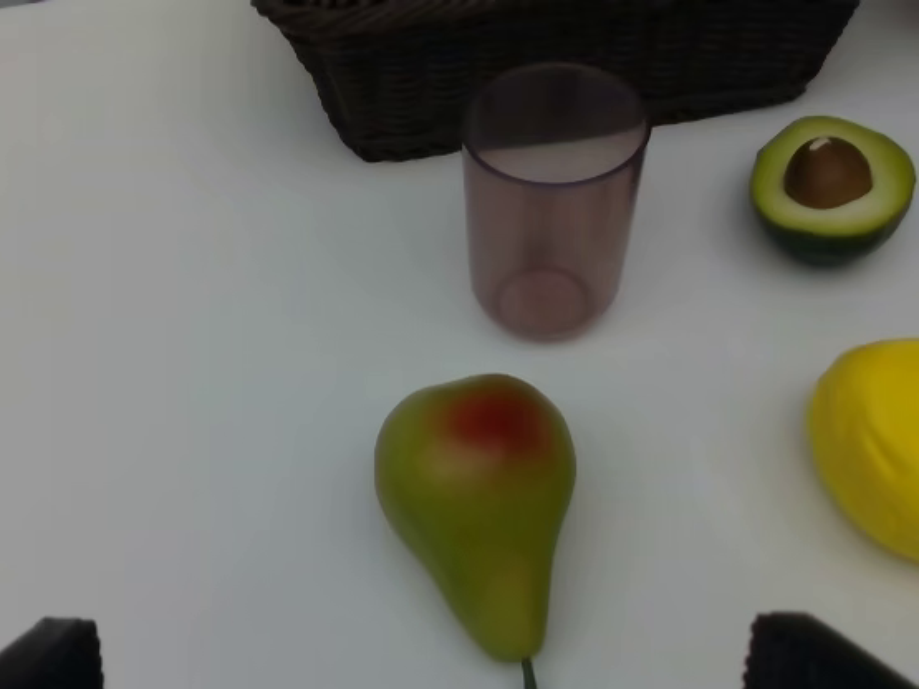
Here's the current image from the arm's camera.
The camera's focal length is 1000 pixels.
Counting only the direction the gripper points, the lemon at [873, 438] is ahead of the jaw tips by 20.8 centimeters.
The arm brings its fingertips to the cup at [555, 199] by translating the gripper 5.3 centimeters right, 0.3 centimeters up and 25.2 centimeters forward.
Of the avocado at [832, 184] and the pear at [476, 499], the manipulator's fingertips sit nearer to the pear.
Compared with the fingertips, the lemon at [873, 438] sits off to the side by 15.9 centimeters right.
